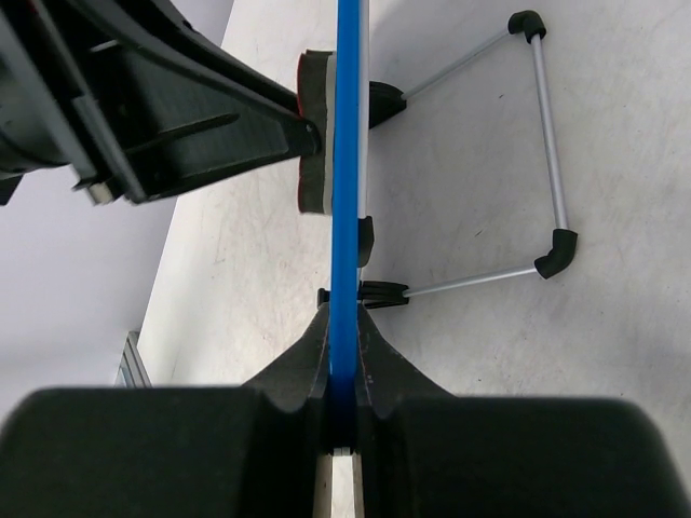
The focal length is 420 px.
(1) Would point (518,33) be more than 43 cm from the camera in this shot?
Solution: no
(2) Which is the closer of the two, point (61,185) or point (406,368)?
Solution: point (406,368)
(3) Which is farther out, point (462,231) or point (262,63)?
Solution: point (262,63)
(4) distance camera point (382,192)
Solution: approx. 31.8 cm
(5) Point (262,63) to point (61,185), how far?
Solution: approx. 39.9 cm
